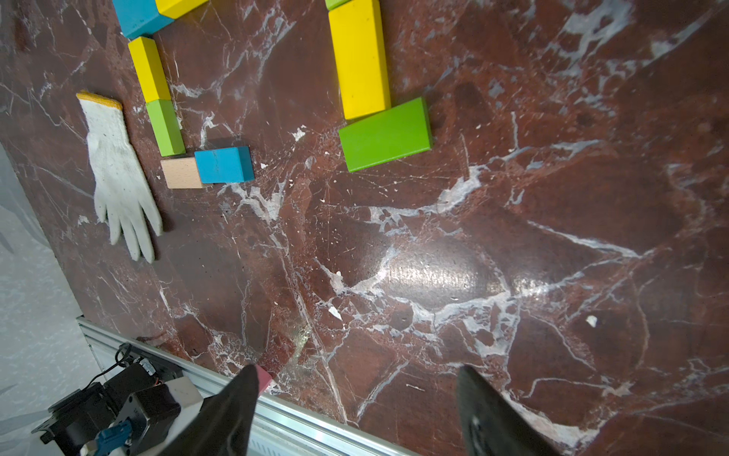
Okay, and how long is the green brick seen at x=391, y=135?
around 0.061m

I want to know how far the green brick seen at x=391, y=135 is from the camera.
around 0.168m

Who's closer to the camera, the white knitted glove or the teal-blue brick seen at x=135, y=19?
the teal-blue brick

